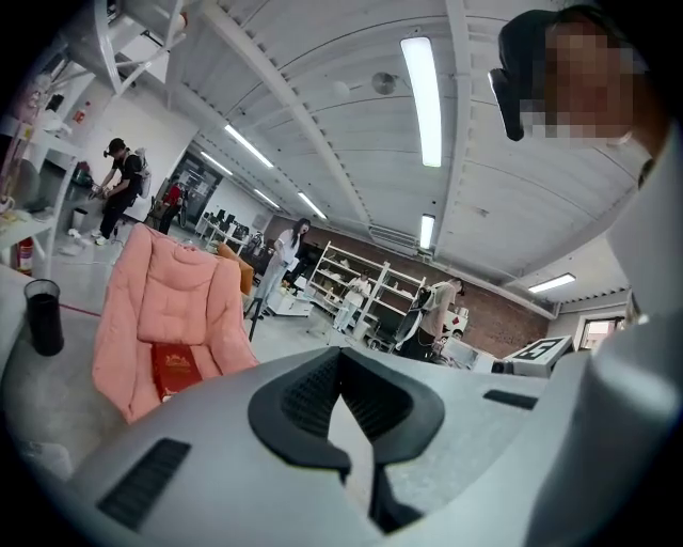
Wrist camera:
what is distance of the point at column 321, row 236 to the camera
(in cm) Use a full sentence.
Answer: From where the picture was taken, the point at column 321, row 236 is about 559.4 cm away.
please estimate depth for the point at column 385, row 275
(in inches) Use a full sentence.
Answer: The point at column 385, row 275 sits 161.4 in from the camera.
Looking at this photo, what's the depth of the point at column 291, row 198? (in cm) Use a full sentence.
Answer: Along the camera's viewing axis, the point at column 291, row 198 is 496.1 cm out.
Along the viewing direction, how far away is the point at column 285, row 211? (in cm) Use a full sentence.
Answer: The camera sees the point at column 285, row 211 at a depth of 524.8 cm.
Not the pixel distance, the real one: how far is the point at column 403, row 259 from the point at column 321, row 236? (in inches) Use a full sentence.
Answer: The straight-line distance between the point at column 403, row 259 and the point at column 321, row 236 is 113.2 in.
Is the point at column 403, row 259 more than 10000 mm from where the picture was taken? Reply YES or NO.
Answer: NO
